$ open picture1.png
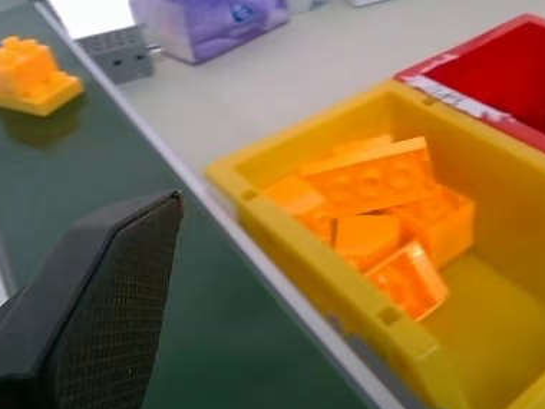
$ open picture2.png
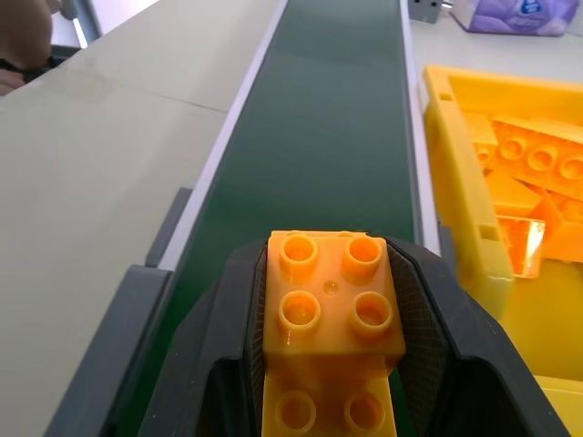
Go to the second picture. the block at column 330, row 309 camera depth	8 cm.
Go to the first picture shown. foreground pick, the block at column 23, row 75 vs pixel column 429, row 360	Pixel column 429, row 360.
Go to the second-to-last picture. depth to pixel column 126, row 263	8 cm.
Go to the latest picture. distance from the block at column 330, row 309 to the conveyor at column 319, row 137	10 cm.
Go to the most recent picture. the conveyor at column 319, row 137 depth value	16 cm.
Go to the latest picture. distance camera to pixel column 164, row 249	12 cm.
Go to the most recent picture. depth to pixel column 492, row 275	11 cm.
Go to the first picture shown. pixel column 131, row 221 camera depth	9 cm.
